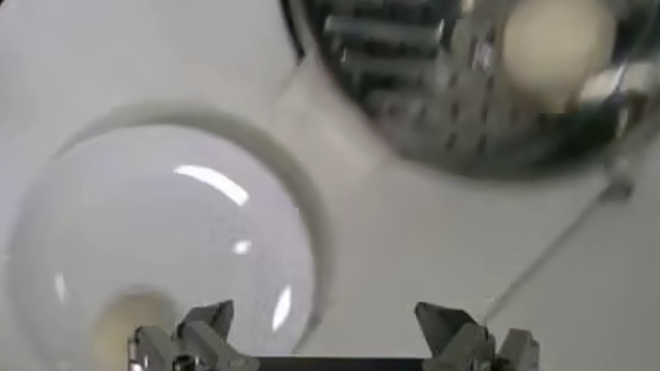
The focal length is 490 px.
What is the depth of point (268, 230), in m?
0.510
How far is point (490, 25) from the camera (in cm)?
36.0
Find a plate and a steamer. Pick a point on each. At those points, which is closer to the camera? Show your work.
Plate: pixel (183, 240), depth ≈ 50.8 cm
Steamer: pixel (328, 28), depth ≈ 34.9 cm
Compare the depths: 34.9 < 50.8
Closer: steamer
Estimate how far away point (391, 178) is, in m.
0.523
